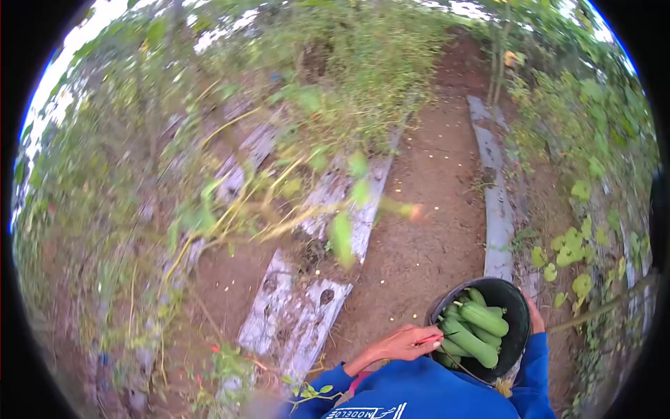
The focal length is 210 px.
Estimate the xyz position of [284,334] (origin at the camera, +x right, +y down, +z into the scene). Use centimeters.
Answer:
(-34.9, 72.5, 117.9)

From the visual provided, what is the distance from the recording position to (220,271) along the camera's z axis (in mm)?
1628

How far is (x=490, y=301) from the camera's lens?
1.782ft

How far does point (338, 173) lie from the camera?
184.1 cm

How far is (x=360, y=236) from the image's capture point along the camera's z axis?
1499 mm

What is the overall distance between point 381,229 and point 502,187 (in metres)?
1.323

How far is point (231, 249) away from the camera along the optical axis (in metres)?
1.613

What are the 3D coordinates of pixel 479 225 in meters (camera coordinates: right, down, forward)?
(1.177, 0.054, 1.522)

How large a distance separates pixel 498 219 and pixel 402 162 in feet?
3.417

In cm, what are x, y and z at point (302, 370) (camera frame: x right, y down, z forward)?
(-22.9, 91.7, 105.1)

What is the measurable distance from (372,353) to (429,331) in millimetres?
125

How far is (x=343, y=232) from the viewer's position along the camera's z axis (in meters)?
1.540

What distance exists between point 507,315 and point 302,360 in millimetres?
1131

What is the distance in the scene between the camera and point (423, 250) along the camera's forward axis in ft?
5.121

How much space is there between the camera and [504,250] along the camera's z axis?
129.2 centimetres

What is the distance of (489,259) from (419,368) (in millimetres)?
1315

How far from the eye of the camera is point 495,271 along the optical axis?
1.214 m
